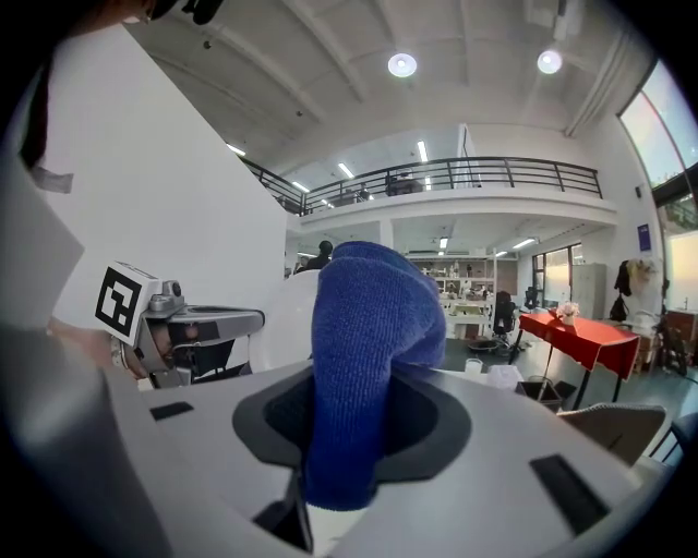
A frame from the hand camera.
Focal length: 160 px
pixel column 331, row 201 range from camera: 15 feet
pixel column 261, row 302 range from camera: 6 feet
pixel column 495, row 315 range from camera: 9 feet
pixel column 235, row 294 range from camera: 5 feet
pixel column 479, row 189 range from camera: 8 feet
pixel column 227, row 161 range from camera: 4 feet
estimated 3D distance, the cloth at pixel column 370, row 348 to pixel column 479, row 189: 12 feet
